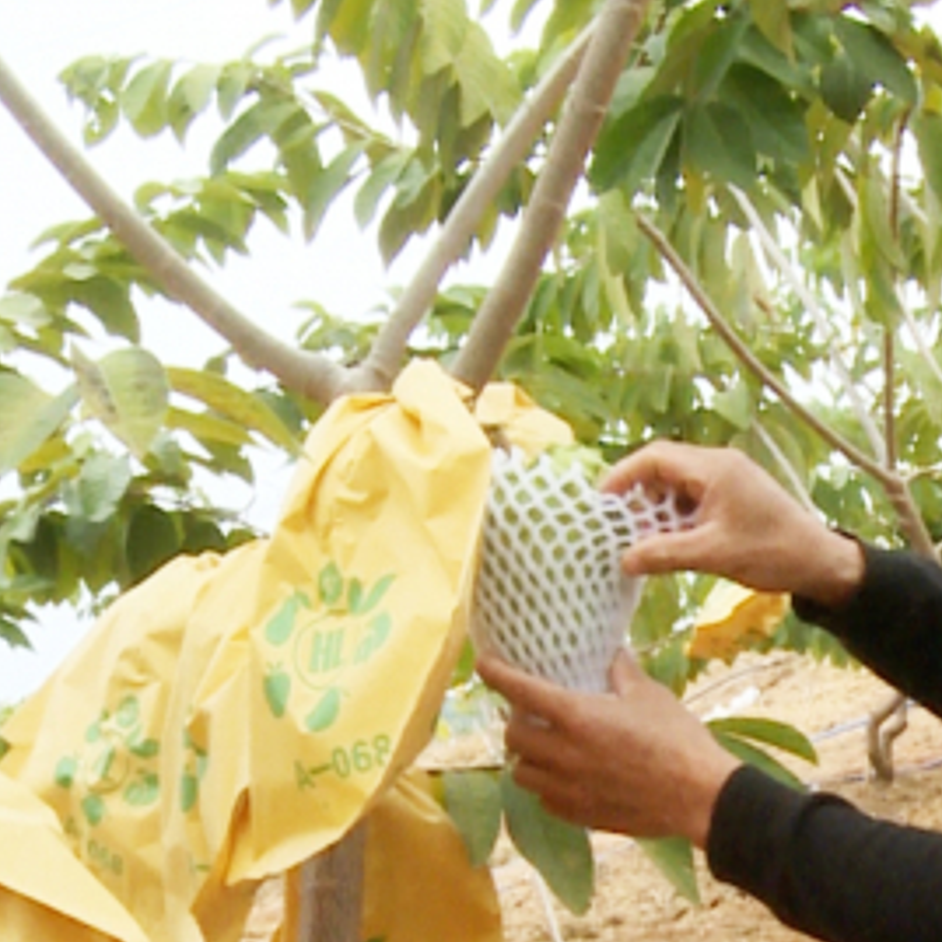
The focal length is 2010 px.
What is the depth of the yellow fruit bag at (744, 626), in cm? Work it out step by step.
Endpoints: (694, 621), (783, 621)
Actual size ≈ 9.2 cm
Size in pixels = 783 - 694 = 89 px
Depth = focal length * actual size / size in pixels = 2010 * 9.2 / 89 = 207.8 cm
